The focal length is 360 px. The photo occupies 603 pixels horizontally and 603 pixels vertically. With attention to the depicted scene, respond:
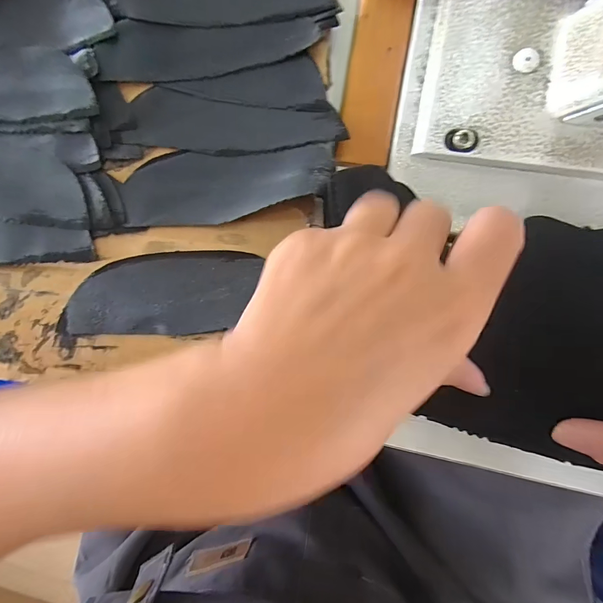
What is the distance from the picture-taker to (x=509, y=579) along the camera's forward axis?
29.3 centimetres

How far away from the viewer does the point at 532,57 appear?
0.182 metres

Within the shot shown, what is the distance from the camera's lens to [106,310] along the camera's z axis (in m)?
0.209

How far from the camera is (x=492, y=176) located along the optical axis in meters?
0.195

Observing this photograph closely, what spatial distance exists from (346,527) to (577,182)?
30.3cm

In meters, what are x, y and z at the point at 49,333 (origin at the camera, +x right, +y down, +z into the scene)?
(-0.148, 0.019, 0.213)

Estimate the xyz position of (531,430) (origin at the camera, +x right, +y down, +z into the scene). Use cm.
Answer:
(10.6, 5.9, 16.6)

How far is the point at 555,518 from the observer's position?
30.4 cm

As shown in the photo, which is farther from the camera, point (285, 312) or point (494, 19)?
point (494, 19)

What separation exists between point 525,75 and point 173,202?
199 millimetres

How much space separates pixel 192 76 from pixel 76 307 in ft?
0.511

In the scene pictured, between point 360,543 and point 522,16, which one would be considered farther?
point 360,543

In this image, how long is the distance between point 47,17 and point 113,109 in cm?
7.6

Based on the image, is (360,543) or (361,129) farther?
(360,543)

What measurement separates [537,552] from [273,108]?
15.65 inches

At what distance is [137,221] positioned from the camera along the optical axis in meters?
0.213

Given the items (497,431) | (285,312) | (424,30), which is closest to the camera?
(285,312)

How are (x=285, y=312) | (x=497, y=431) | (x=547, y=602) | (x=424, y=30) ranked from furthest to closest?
(x=547, y=602), (x=424, y=30), (x=497, y=431), (x=285, y=312)

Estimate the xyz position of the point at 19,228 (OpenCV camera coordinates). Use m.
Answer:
(-0.170, -0.044, 0.218)

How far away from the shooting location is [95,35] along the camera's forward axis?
0.219 metres

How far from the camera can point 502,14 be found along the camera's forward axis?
18.6 cm

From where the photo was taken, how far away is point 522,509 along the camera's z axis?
30.1 cm

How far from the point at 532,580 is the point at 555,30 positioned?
15.37 inches
